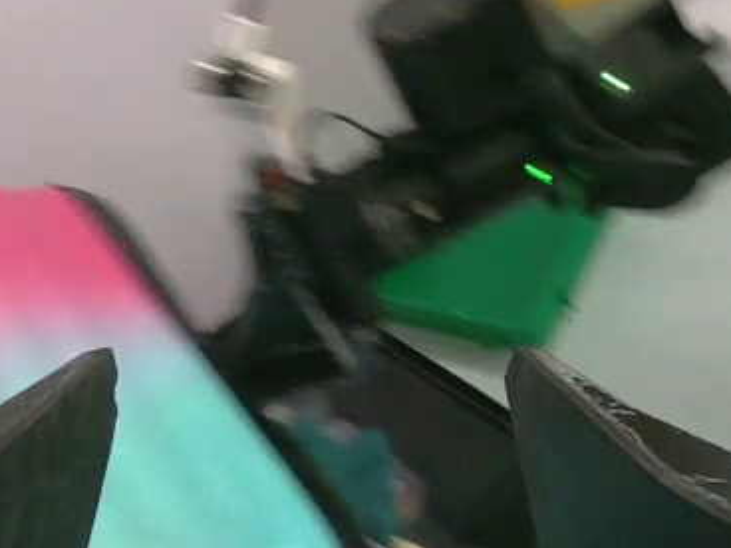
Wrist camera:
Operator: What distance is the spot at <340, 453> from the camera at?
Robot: Roughly 64.8 cm from the viewpoint.
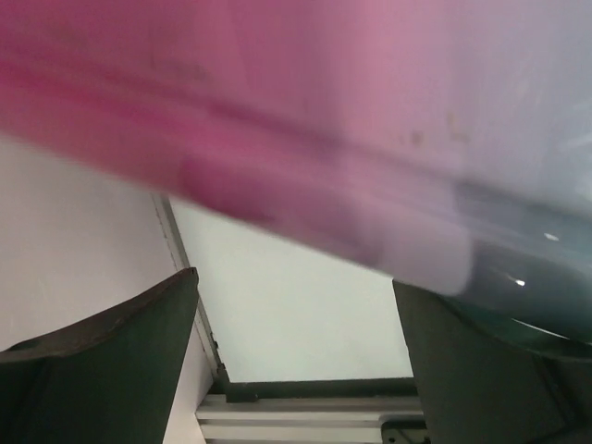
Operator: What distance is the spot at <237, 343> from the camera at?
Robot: Roughly 37.9 cm from the viewpoint.
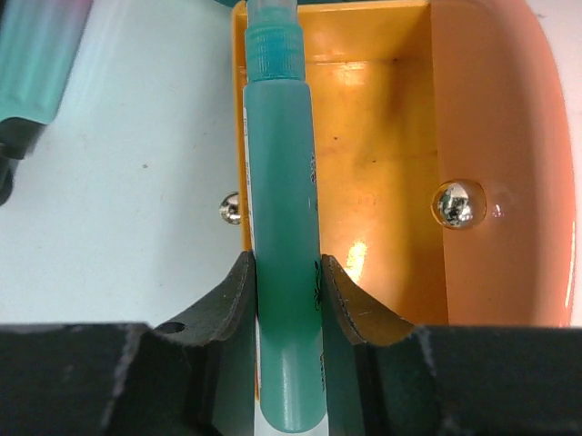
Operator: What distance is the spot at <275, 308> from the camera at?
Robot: Roughly 13.0 cm from the viewpoint.
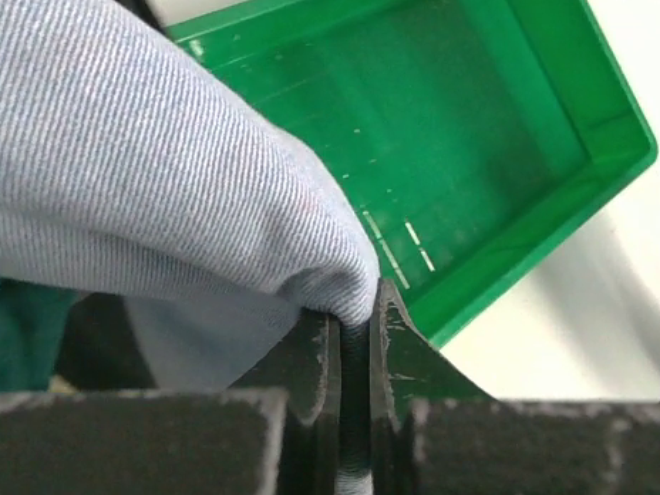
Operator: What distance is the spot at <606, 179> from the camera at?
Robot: Roughly 45.7 cm from the viewpoint.
